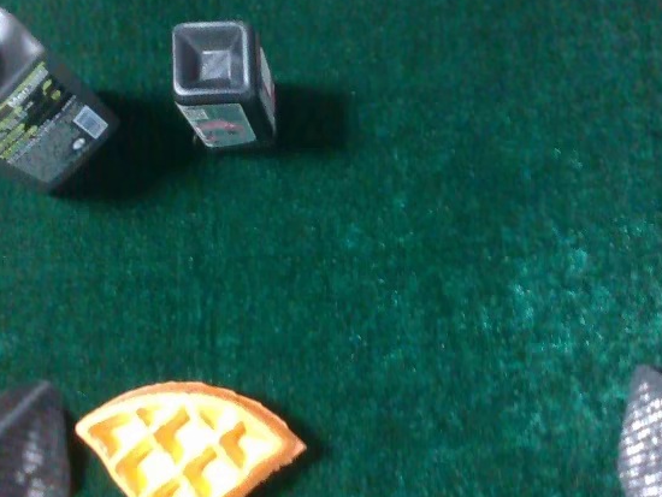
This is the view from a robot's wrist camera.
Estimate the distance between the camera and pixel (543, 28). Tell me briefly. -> Measured from the camera, pixel (543, 28) is 429 mm away.
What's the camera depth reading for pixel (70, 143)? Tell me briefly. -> In camera coordinates, pixel (70, 143) has a depth of 402 mm.
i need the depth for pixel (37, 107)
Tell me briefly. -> Pixel (37, 107) lies at roughly 357 mm from the camera.
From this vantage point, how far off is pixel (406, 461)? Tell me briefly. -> Pixel (406, 461) lies at roughly 389 mm from the camera.
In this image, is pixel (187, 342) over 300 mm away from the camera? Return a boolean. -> True
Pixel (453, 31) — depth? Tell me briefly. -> The camera is separated from pixel (453, 31) by 432 mm.
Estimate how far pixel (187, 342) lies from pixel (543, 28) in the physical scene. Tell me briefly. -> Between pixel (543, 28) and pixel (187, 342), the distance is 275 mm.
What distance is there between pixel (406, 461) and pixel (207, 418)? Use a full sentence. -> A string stretched from pixel (406, 461) to pixel (207, 418) would measure 108 mm.
